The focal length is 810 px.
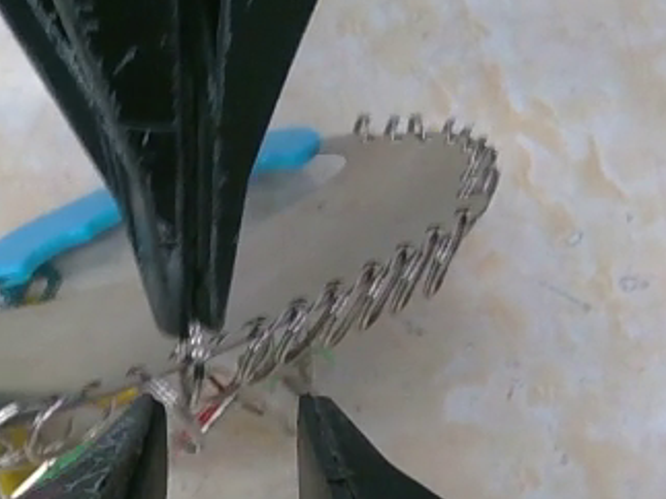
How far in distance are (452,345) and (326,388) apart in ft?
0.148

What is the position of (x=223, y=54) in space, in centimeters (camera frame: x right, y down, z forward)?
(-1.6, -2.7, 11.5)

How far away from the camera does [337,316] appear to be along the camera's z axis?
0.585 ft

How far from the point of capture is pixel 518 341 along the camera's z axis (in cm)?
27.6

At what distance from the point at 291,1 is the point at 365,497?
2.62 inches

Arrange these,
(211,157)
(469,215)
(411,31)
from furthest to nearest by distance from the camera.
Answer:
(411,31)
(469,215)
(211,157)

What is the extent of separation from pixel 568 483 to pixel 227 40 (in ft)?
0.665

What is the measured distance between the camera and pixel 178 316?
0.150 metres

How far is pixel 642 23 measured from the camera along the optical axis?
1.085 ft

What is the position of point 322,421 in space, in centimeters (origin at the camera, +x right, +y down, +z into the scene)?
(-0.2, 2.7, 12.5)

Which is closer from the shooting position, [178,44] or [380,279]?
[178,44]

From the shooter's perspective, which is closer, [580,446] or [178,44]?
[178,44]

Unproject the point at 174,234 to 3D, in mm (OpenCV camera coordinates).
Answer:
(-27, -3, 137)

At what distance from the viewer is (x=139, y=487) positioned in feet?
0.338

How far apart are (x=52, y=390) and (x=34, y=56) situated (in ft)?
0.224

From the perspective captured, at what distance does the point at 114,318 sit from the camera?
182 millimetres

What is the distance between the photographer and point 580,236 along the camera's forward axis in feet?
0.964

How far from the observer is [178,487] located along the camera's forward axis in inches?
9.50

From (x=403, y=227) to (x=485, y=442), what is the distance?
10.5cm

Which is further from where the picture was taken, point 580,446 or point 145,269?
point 580,446

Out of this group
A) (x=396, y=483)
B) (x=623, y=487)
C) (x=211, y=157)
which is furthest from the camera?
(x=623, y=487)

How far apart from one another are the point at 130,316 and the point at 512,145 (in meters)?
0.172

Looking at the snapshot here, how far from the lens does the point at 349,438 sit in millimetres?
118
